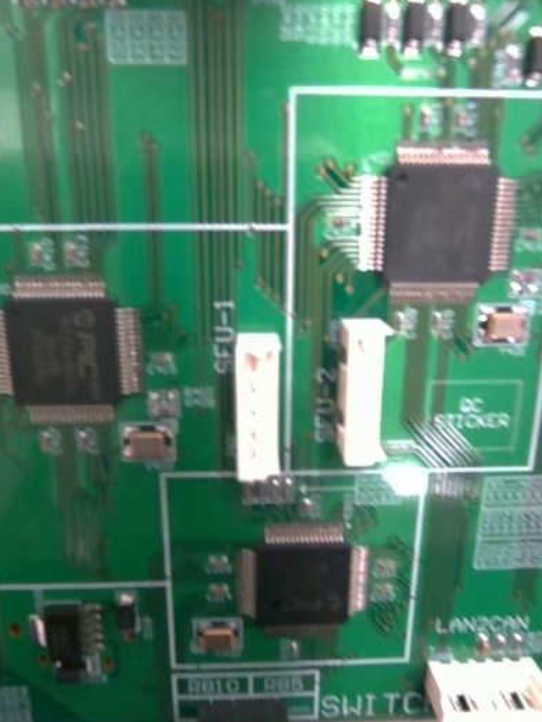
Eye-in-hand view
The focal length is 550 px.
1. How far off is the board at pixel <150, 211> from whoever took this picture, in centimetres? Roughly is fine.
5
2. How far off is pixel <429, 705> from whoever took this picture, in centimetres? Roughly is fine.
6
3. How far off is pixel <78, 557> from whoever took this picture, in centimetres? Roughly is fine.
6
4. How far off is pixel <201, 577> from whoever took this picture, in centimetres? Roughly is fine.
6
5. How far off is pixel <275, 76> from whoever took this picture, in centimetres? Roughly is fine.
5
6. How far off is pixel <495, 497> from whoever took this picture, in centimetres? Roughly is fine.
6
